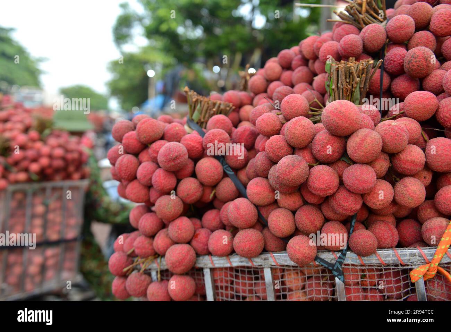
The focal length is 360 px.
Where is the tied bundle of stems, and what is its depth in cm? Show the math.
Position in the image: (349, 79)
Endpoints: (327, 91), (381, 63)
Size in pixels = √((381 - 327)² + (91 - 63)²) = 61 px
Physical size ≈ 5.0 cm
Distance from the camera = focal length · physical size / size in pixels = 360 · 5.0 / 61 = 29.5 cm
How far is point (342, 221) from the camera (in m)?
0.292
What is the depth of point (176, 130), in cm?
34.7
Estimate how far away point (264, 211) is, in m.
0.312
